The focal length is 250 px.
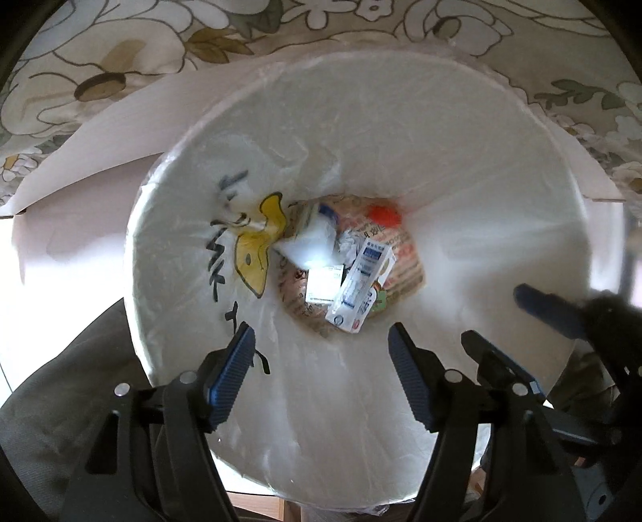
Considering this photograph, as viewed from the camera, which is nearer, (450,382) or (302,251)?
(450,382)

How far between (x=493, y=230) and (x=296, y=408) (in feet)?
0.71

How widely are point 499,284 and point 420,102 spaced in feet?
0.55

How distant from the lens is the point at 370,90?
78 mm

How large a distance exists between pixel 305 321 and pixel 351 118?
0.26 metres

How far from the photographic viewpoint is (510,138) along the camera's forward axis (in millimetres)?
86

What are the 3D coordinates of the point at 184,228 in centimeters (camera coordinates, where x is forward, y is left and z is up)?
(9.7, 6.3, 1.7)

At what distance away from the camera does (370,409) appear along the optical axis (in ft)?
0.65

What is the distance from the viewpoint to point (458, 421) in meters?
0.05

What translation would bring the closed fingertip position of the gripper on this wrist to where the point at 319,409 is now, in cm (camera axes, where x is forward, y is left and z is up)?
(5.5, 0.3, -8.7)

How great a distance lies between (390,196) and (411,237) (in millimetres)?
87

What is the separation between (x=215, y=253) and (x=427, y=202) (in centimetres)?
20.3

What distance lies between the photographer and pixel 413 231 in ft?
1.04

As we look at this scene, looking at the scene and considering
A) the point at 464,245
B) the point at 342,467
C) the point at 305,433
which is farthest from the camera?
the point at 464,245

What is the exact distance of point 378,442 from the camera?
0.16 m

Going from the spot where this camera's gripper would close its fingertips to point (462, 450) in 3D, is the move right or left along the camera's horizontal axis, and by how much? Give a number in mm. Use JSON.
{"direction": "right", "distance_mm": 36}

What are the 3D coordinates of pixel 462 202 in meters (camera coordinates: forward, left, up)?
(0.181, -0.119, 0.055)

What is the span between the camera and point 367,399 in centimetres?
21.3

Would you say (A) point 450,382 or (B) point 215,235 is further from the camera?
(B) point 215,235

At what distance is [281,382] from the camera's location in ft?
0.62

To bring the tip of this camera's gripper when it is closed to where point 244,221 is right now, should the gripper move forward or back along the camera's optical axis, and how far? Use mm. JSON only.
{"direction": "forward", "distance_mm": 32}

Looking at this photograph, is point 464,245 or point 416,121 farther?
point 464,245

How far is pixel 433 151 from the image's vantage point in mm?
135

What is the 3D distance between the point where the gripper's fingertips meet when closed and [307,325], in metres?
0.19

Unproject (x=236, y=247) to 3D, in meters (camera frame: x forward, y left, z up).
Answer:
(0.172, 0.064, 0.015)

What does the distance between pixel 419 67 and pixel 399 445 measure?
23.4cm

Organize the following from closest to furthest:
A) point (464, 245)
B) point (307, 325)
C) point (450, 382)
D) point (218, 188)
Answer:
1. point (450, 382)
2. point (218, 188)
3. point (464, 245)
4. point (307, 325)
